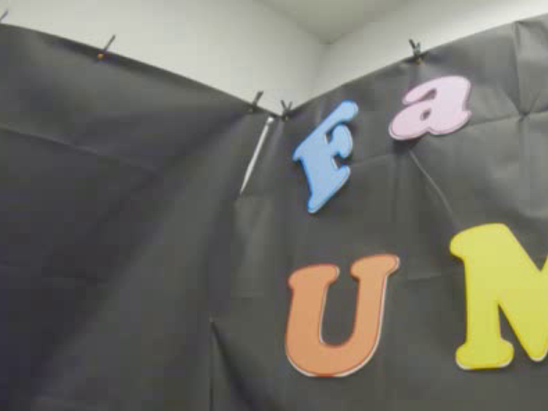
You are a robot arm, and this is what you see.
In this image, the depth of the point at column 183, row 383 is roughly 4.0 ft.
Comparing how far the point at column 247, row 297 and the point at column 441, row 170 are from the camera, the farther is the point at column 247, row 297.
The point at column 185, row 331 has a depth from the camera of 4.3 ft.
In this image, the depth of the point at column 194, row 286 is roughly 4.5 ft.
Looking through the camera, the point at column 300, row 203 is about 4.5 ft away.
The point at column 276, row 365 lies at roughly 3.6 ft from the camera.
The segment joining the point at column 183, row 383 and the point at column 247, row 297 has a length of 1.1 ft.
